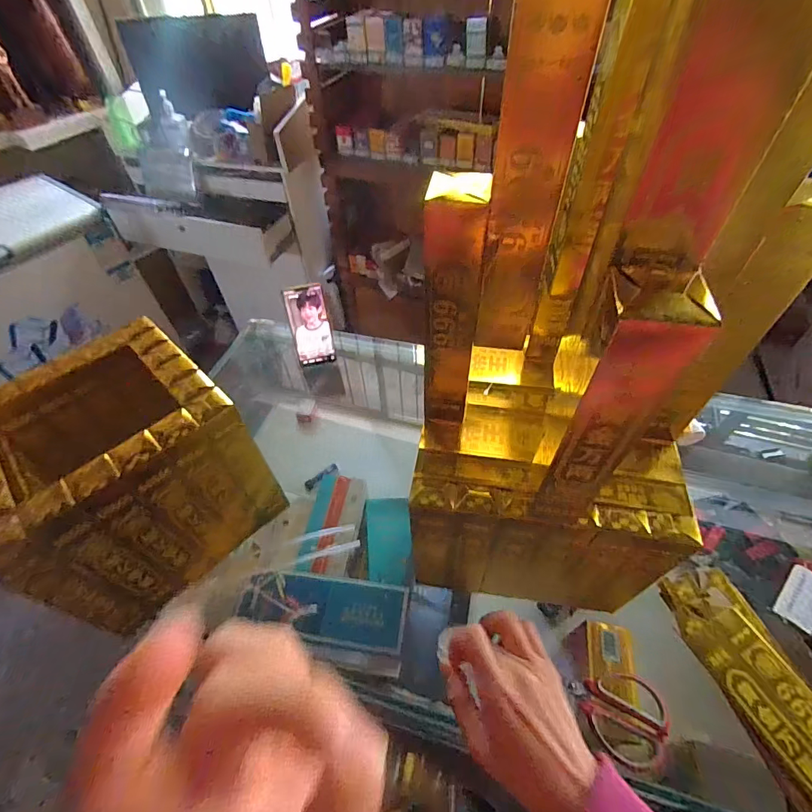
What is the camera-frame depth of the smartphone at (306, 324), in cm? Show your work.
Edges: (301, 286), (319, 363)
True size parallel to the image plane ≈ 15.1 cm
Size in the image = √((319 - 301)² + (363 - 286)²) = 79 px
Focal length ≈ 410 px
Distance from the camera = focal length × true size / size in the image = 410 × 15.1 / 79 = 78.4 cm
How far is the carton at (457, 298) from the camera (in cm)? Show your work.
Edges: (460, 174), (434, 421)
True size parallel to the image plane ≈ 21.0 cm
Size in the image = √((460 - 434)² + (421 - 174)²) = 248 px
Distance from the camera = focal length × true size / size in the image = 410 × 21.0 / 248 = 34.7 cm
